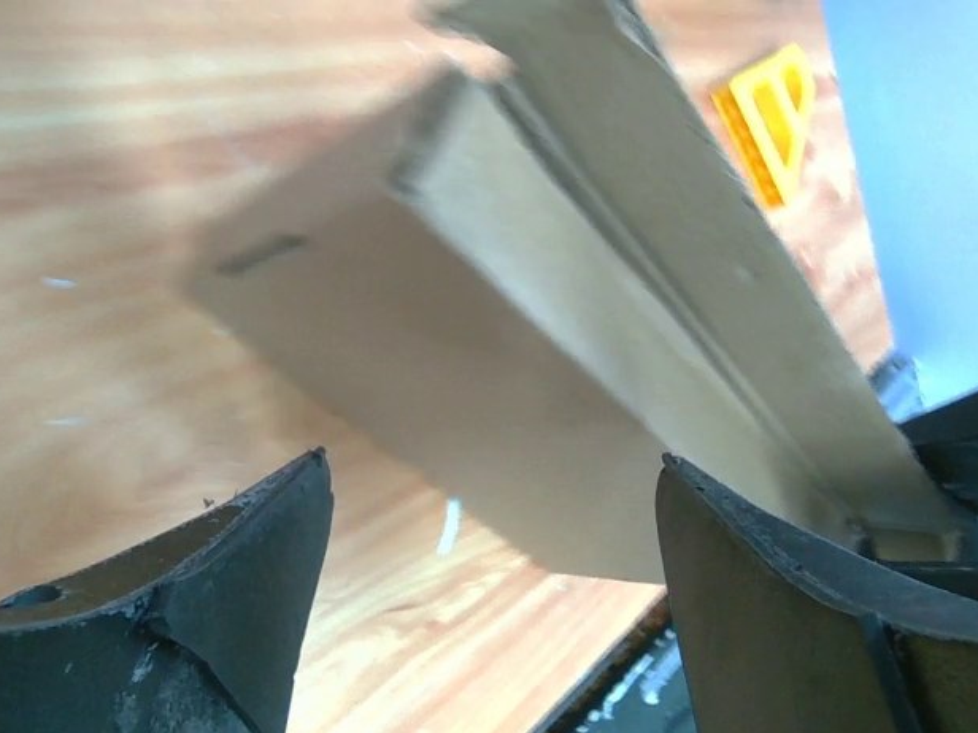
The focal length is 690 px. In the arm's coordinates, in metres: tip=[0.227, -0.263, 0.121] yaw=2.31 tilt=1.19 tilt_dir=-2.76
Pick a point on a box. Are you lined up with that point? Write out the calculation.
Box: at (513, 278)
Where the gripper would land if lowered straight down: (271, 475)
Gap right in the picture ≈ -0.012 m (measured in the arm's xy plane; from this camera angle, the point appears right of the landing spot)
Gap up in the picture ≈ 0.036 m
Picture right, in the arm's axes = (cos(yaw), sin(yaw)) = (cos(2.31), sin(2.31)) = (-0.674, 0.739)
Picture up, in the arm's axes = (-sin(yaw), cos(yaw)) = (-0.739, -0.674)
Move = gap right × picture right + gap up × picture up = -0.012 × (-0.674, 0.739) + 0.036 × (-0.739, -0.674) = (-0.019, -0.033) m
New position = tip + move = (0.227, -0.263) + (-0.019, -0.033) = (0.208, -0.296) m
Length of the move = √((-0.019)² + (-0.033)²) = 0.038 m
Lined up (within 0.02 m)? 0.038 ≥ 0.02, so no
